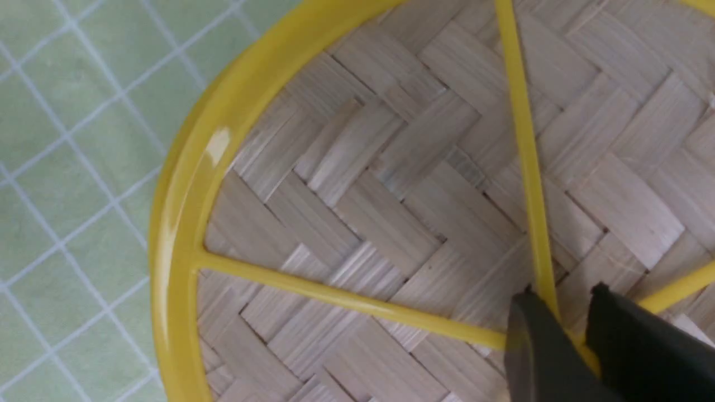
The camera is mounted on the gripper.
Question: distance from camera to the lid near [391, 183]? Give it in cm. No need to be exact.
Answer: 15 cm

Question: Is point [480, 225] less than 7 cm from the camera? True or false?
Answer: false

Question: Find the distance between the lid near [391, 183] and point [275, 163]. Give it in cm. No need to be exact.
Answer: 4 cm

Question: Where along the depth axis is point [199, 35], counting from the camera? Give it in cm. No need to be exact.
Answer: 31 cm

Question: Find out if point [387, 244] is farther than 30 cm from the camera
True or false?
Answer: false

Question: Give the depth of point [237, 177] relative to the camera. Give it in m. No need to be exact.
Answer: 0.16 m

